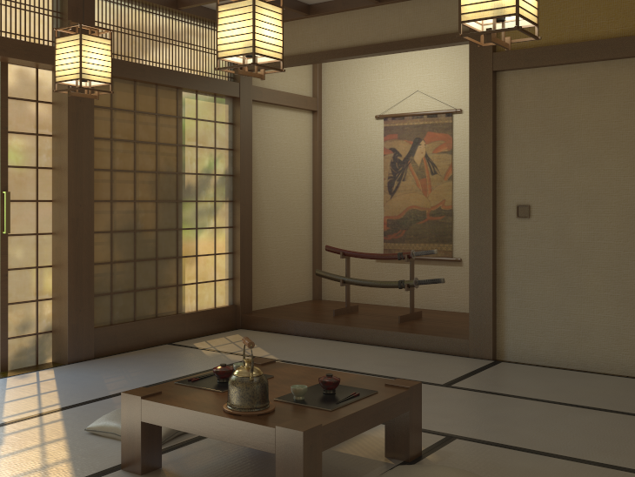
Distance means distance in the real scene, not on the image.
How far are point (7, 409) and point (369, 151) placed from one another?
485cm

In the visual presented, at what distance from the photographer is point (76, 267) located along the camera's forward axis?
5.77 meters

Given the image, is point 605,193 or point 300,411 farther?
point 605,193

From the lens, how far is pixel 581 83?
568cm

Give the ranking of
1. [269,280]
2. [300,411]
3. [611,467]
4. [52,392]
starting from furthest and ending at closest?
[269,280] > [52,392] > [611,467] > [300,411]

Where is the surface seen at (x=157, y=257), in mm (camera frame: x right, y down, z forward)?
(-1385, 162, 6600)

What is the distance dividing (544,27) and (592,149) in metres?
0.99

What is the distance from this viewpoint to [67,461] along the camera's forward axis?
11.8 ft

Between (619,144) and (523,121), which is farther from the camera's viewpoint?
(523,121)

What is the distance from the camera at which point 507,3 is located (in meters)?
2.71

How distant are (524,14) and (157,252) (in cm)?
448

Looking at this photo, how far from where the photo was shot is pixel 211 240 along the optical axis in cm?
720

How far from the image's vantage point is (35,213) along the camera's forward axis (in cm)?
568

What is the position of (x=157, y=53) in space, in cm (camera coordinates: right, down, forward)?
(-138, -160, 654)

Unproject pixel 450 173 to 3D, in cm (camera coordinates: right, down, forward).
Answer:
(131, -64, 771)

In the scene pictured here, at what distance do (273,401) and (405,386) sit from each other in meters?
0.67

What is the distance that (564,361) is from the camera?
19.2 feet

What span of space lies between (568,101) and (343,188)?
3.14 meters

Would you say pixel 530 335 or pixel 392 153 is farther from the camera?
pixel 392 153

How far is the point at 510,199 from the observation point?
6013mm

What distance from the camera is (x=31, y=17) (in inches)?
215

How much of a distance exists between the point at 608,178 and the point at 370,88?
3197mm

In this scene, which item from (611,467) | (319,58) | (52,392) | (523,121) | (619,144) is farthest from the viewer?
(319,58)
